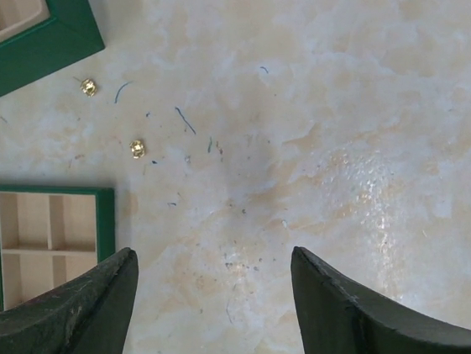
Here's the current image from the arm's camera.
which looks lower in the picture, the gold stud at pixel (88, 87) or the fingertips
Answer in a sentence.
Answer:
In the picture, the fingertips appear lower than the gold stud at pixel (88, 87).
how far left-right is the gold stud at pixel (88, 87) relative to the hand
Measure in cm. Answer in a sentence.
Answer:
The off-center distance of the gold stud at pixel (88, 87) from the gripper centerline is 9.7 cm left.
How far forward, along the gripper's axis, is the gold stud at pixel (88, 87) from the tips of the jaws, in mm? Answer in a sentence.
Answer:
Looking down the gripper's axis, the fingertips are behind the gold stud at pixel (88, 87) by 163 mm.
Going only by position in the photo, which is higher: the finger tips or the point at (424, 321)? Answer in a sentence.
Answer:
In the photo, the finger tips appear higher than the point at (424, 321).
